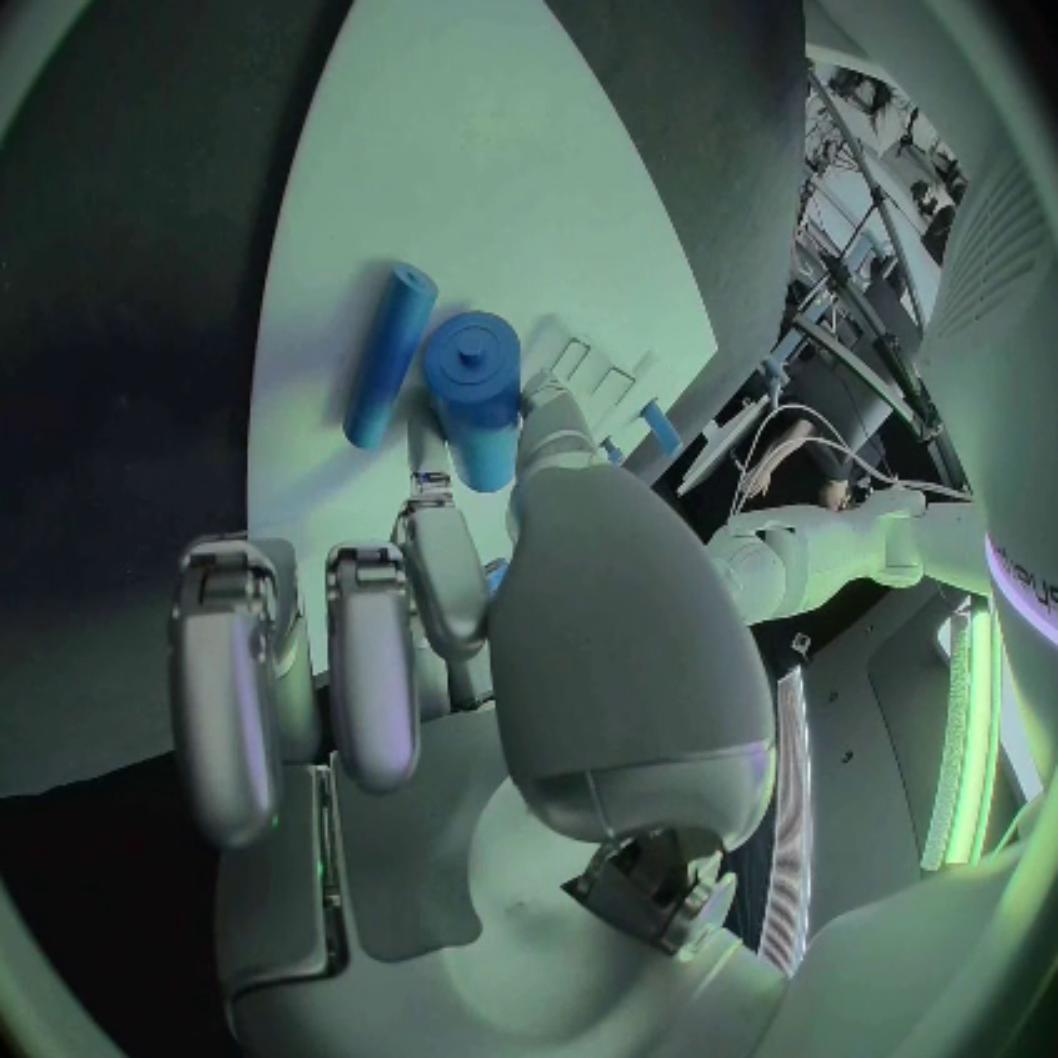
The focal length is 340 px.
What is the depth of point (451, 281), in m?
0.101
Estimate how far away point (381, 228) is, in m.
0.076
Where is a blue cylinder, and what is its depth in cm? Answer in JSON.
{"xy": [408, 301], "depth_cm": 8.6}
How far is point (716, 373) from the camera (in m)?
0.389
